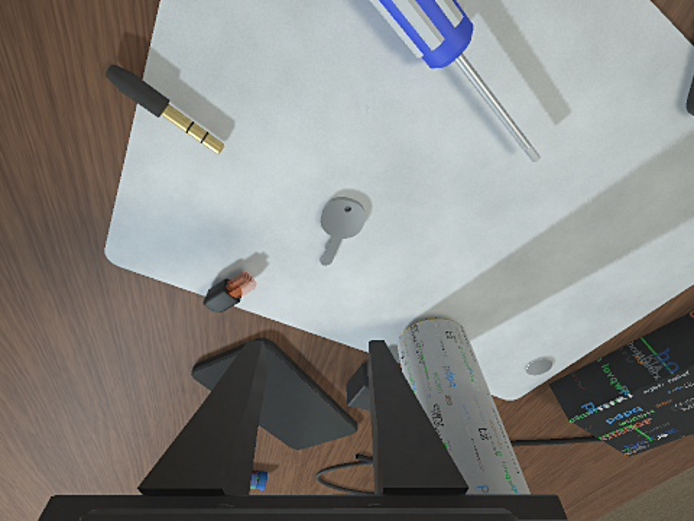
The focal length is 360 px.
the coin near x=538, y=366 depth estimate	12.2 inches
the plug near x=229, y=293 z-depth	8.9 inches
the plug near x=229, y=293 / the phone near x=286, y=400 distance	5.3 inches
Distance (the spot at pixel x=300, y=332, the can near x=460, y=405)	4.8 inches
nearer of the can near x=460, y=405 and the screwdriver near x=441, y=44	the screwdriver
est. distance the coin near x=538, y=366 to the spot at pixel x=407, y=106	9.9 inches
